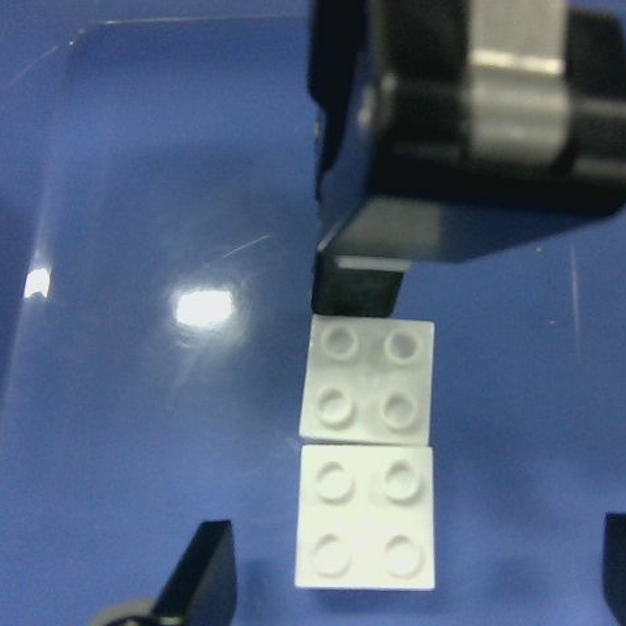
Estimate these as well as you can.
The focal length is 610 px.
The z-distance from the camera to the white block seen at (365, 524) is 14.3 centimeters.
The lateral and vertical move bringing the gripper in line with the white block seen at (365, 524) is 1.3 centimeters to the left and 1.0 centimeters up.
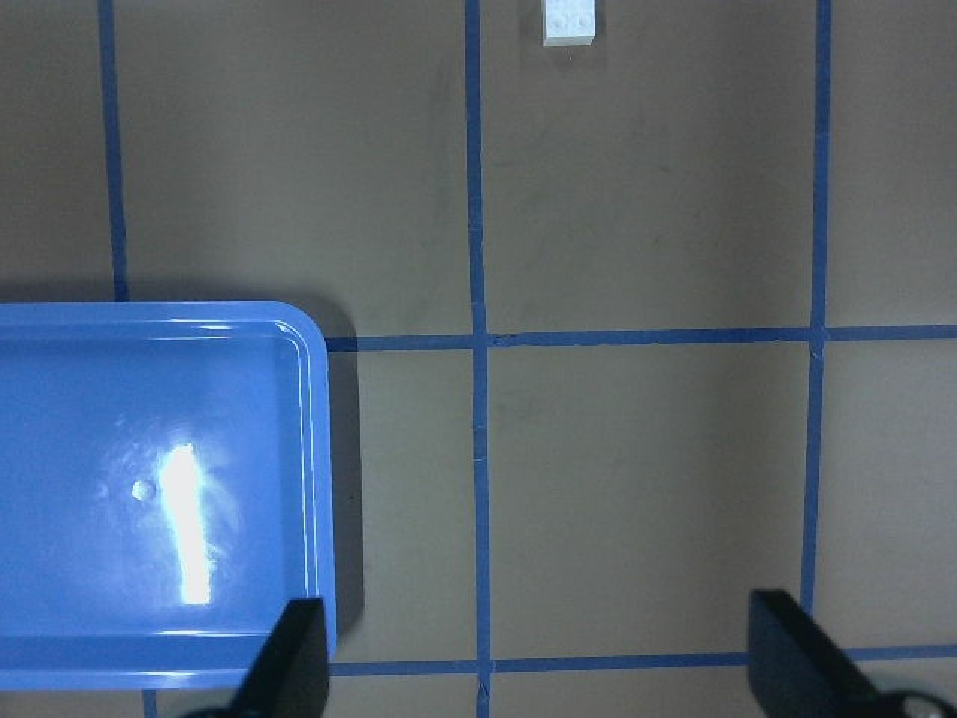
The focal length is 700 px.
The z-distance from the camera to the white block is 44.5 centimeters.
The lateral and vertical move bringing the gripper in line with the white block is 3.5 centimeters to the right and 23.3 centimeters up.
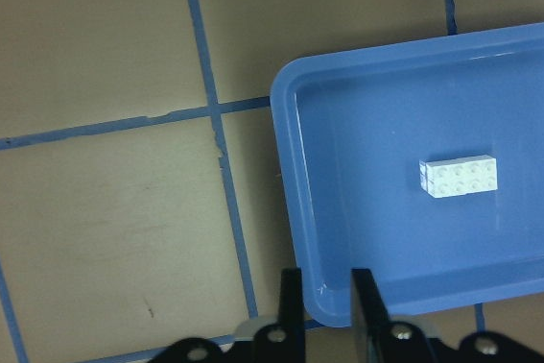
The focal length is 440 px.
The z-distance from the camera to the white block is 43.6 centimeters.
